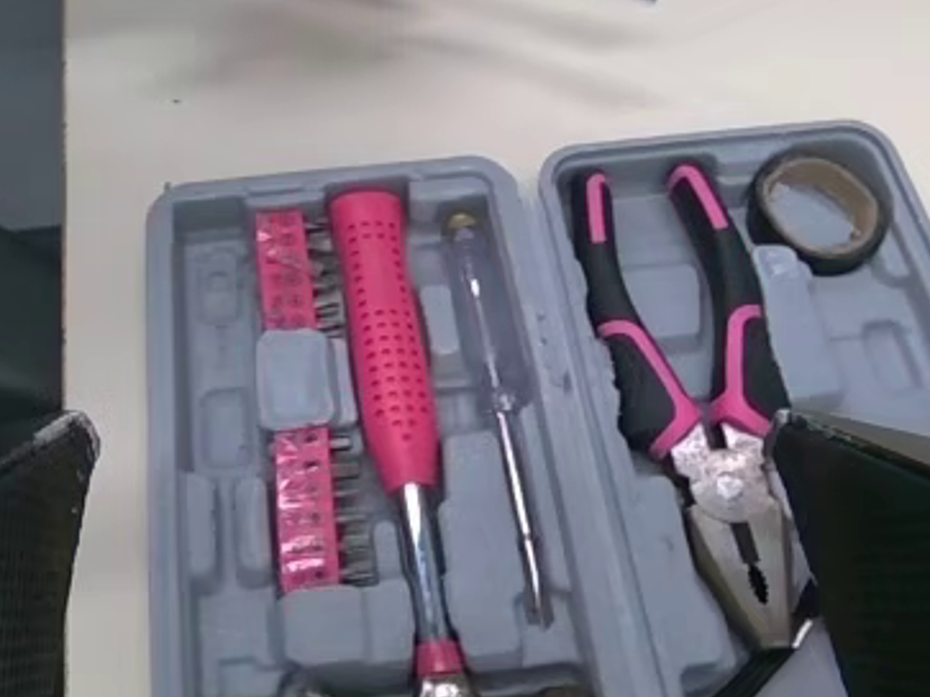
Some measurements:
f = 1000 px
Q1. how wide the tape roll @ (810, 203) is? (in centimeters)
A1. 4.4 cm

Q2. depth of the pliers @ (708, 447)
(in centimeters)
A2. 28.2 cm

